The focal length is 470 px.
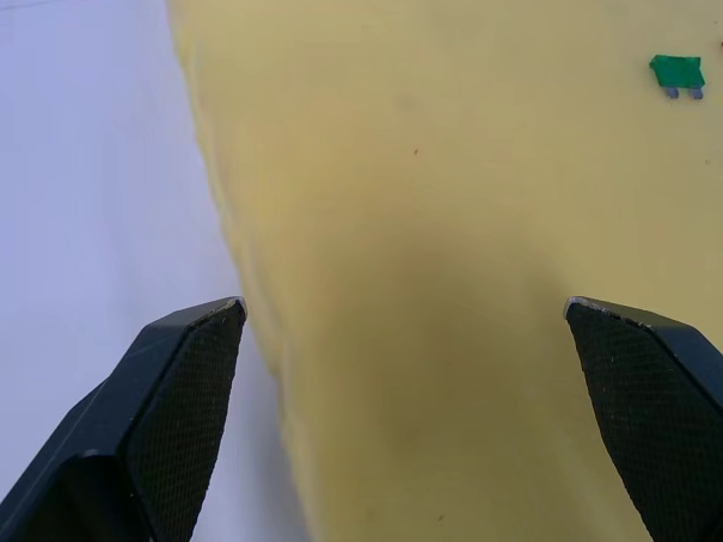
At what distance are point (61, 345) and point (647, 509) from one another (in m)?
0.16

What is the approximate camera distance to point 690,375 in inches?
2.54

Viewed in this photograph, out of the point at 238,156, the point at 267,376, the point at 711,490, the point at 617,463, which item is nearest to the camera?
the point at 711,490

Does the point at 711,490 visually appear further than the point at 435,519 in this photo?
No

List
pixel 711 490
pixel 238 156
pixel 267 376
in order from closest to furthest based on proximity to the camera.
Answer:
pixel 711 490, pixel 267 376, pixel 238 156

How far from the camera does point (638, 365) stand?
76 millimetres

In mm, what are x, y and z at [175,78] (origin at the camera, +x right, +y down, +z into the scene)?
(-78, -81, 195)

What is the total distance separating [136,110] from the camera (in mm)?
190

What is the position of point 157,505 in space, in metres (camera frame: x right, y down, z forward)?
(-0.027, 0.031, 0.062)

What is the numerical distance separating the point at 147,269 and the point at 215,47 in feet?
0.35

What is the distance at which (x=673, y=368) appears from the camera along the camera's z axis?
6.7 cm

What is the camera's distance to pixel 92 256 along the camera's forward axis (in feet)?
0.53

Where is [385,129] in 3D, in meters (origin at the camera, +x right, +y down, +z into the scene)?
(0.009, -0.053, 0.177)

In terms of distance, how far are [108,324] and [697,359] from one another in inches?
5.98

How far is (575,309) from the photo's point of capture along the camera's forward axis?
10.1 centimetres

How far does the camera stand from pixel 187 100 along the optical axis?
0.19 m

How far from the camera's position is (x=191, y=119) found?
0.18 m

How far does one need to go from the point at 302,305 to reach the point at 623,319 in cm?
8.4

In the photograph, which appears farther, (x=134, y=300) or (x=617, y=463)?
(x=134, y=300)

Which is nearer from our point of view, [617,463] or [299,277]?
[617,463]

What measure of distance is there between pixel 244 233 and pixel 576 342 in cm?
10.5

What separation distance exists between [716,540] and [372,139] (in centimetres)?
14.7

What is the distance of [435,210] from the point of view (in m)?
0.15
